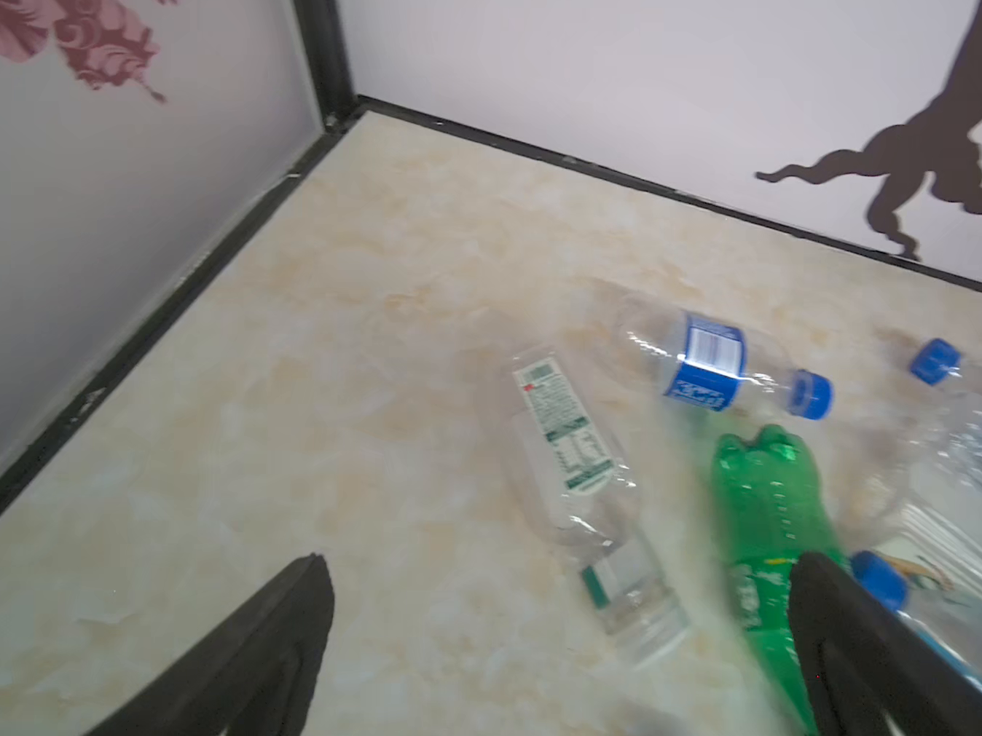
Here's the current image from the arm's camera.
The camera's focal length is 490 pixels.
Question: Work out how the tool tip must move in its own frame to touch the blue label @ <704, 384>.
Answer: The fingertips will meet the blue label @ <704, 384> after a gripper-frame move of 10 cm to the right, 10 cm down and 21 cm forward.

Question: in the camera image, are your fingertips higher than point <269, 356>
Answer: No.

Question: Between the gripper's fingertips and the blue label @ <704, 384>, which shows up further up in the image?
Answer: In the image, the blue label @ <704, 384> appears further up.

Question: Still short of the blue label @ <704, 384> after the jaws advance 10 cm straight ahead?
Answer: Yes

